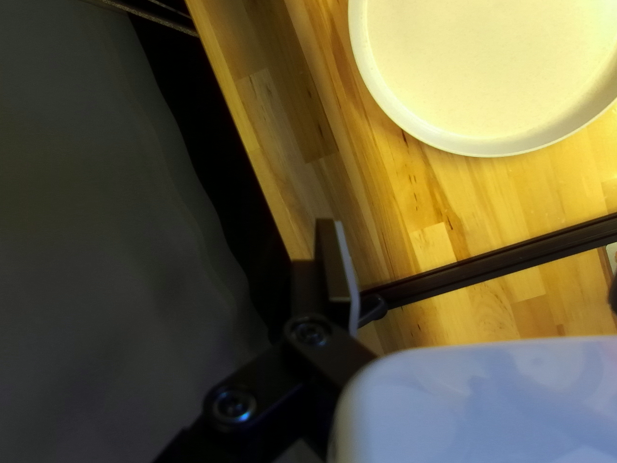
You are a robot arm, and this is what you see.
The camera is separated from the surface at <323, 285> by 4.7 in.
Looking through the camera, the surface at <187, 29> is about 21.5 in away.
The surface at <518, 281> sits 19.9 in from the camera.
